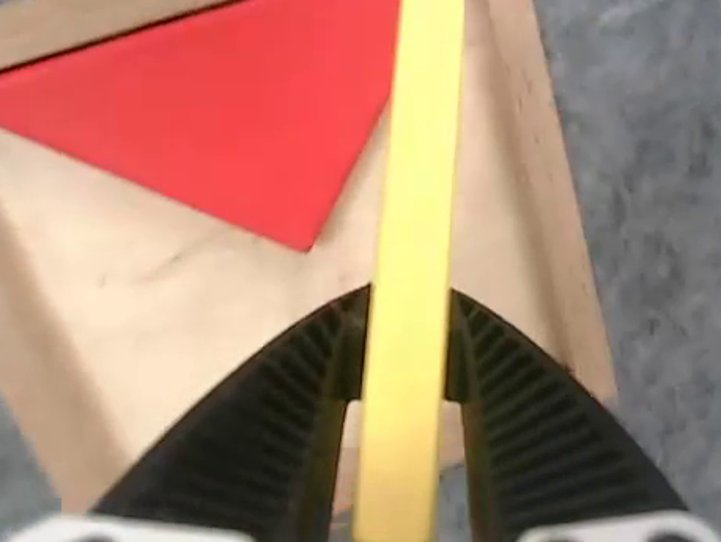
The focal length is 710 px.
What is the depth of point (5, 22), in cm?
13.3
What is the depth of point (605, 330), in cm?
18.9
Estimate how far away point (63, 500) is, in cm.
16.1
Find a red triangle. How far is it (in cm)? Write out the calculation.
Position in the image: (219, 117)
Opposite edges: (203, 12), (272, 238)
Span in pixels = √((272 − 203)² + (238 − 12)²) = 236 px
True span ≈ 4.8 cm
Distance from the camera = focal length × true span / span in pixels = 710 × 4.8 / 236 = 14.4 cm
